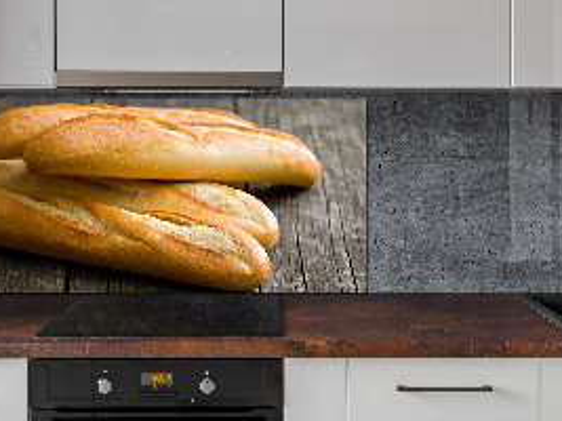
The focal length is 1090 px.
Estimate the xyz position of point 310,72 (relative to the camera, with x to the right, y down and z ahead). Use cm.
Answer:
(6, -30, 236)

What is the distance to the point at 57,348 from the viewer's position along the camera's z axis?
206 cm

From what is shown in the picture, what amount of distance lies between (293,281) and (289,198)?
0.69 feet

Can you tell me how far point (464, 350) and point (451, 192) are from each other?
0.75m

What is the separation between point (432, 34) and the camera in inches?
92.5

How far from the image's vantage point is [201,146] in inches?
107

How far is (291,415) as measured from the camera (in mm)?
2102

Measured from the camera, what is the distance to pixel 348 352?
2.08 metres

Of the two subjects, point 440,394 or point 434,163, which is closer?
point 440,394

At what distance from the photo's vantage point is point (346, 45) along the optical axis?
7.71 feet

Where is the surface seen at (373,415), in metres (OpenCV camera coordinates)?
(0.18, 0.40, 2.10)

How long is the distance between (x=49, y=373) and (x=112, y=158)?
2.54ft

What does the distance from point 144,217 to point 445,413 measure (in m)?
0.98

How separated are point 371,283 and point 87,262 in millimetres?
724

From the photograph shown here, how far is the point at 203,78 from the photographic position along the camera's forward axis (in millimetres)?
2352

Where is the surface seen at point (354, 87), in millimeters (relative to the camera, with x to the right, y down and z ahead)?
(161, -270, 2378)

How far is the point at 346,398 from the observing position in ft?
6.89

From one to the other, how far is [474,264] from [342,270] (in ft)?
1.12

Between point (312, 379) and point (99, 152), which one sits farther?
point (99, 152)

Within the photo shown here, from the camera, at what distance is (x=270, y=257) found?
275 centimetres

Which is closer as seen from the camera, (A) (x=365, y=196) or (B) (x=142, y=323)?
(B) (x=142, y=323)
